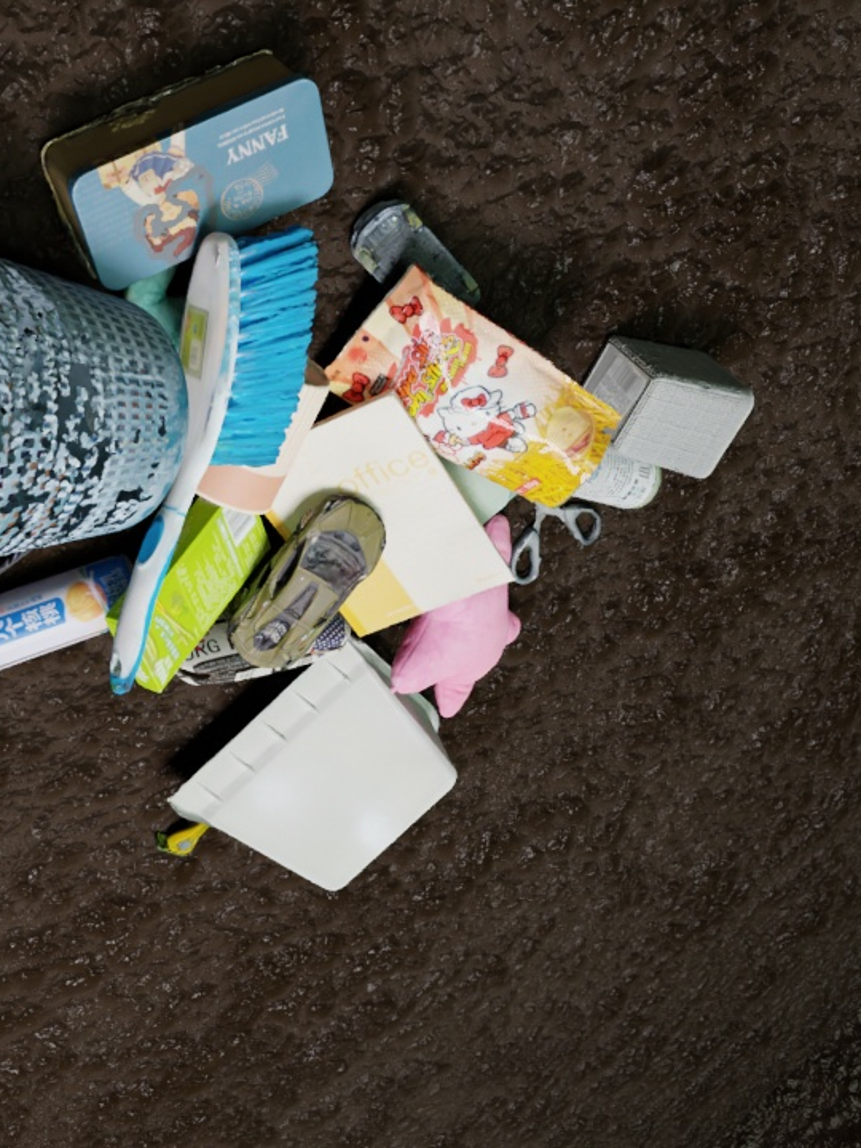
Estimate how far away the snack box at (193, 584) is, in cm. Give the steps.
Edge pixels: (231, 510), (158, 692)
Real span ≈ 14.9 cm
Apparent span = √((231 - 158)² + (692 - 510)²) = 196 px
Focal length ≈ 1460 px
Depth = focal length × real span / apparent span = 1460 × 14.9 / 196 = 111.0 cm
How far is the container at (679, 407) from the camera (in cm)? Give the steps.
Edge pixels: (584, 382), (741, 427)
Real span ≈ 14.0 cm
Apparent span = √((741 - 584)² + (427 - 382)²) = 163 px
Depth = focal length × real span / apparent span = 1460 × 14.0 / 163 = 125.4 cm
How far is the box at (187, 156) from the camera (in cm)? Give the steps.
Edge pixels: (61, 219), (320, 95)
Real span ≈ 17.8 cm
Apparent span = √((320 - 61)² + (219 - 95)²) = 287 px
Depth = focal length × real span / apparent span = 1460 × 17.8 / 287 = 90.6 cm
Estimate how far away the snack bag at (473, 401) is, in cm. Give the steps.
Edge pixels: (362, 323), (584, 480)
Real span ≈ 20.2 cm
Apparent span = √((584 - 362)² + (480 - 323)²) = 272 px
Depth = focal length × real span / apparent span = 1460 × 20.2 / 272 = 108.4 cm
